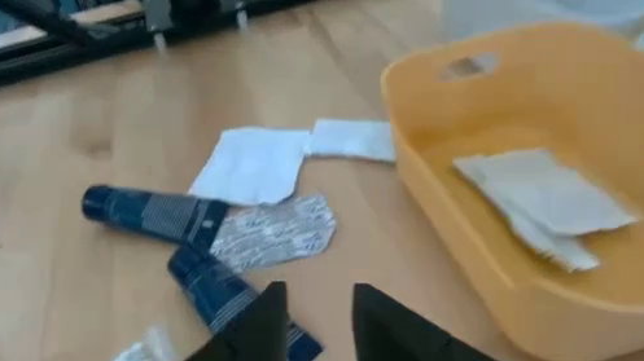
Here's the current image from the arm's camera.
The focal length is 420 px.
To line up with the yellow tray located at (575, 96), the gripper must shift right.
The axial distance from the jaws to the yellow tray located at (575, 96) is 20.0 cm.
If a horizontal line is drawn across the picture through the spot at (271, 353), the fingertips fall above it.
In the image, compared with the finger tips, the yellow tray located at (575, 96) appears higher.
